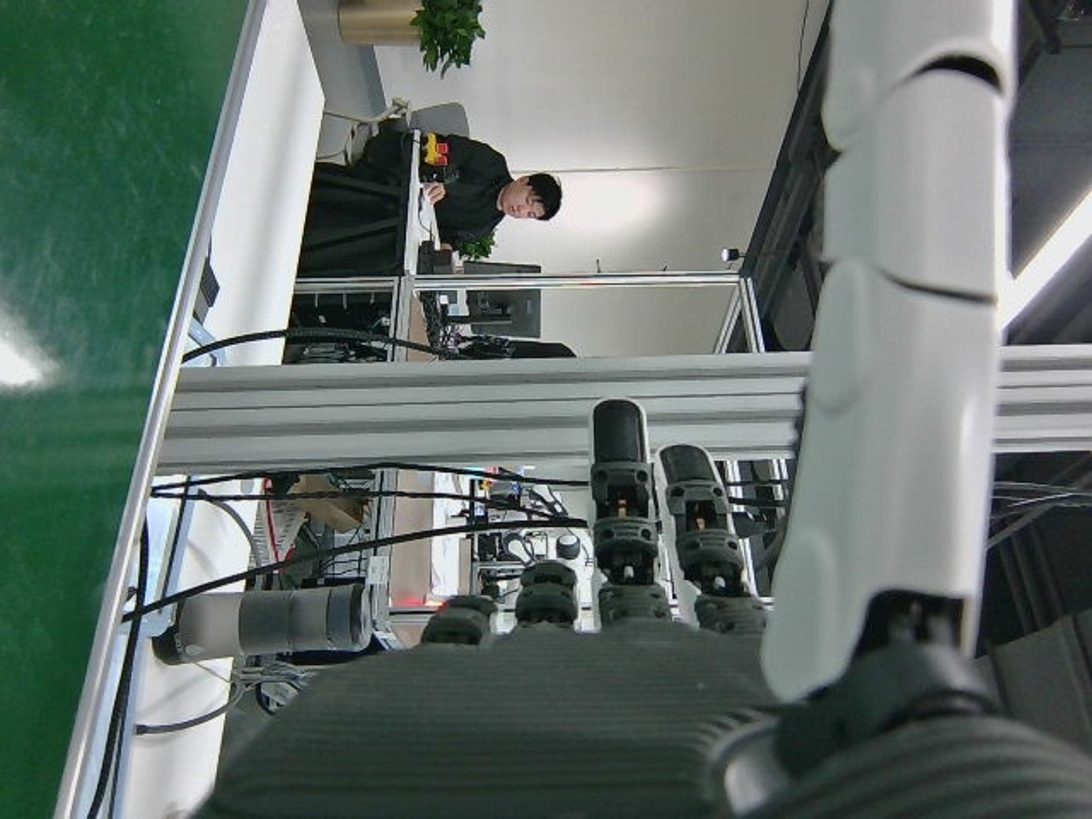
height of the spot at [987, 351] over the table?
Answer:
~0.188 metres
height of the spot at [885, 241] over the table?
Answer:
~0.182 metres
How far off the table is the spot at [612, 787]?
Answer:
~0.156 metres
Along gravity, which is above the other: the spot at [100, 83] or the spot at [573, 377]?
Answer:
The spot at [573, 377]
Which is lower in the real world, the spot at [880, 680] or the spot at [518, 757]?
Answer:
The spot at [518, 757]
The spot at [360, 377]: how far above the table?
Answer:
~0.051 metres
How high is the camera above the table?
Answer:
~0.149 metres
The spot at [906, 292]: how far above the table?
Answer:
~0.182 metres
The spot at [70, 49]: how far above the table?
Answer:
~0.000 metres
